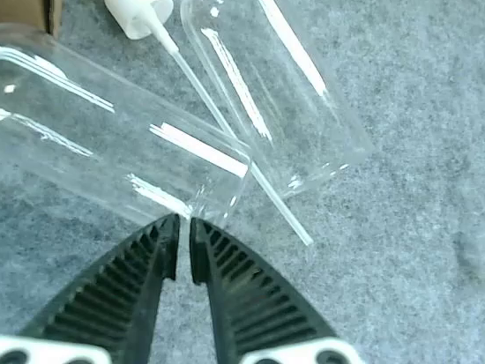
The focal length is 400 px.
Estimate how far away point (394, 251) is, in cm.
18.0
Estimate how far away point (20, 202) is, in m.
0.14
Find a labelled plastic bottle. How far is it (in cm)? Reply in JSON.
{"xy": [25, 97], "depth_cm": 14.2}
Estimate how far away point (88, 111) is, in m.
0.15
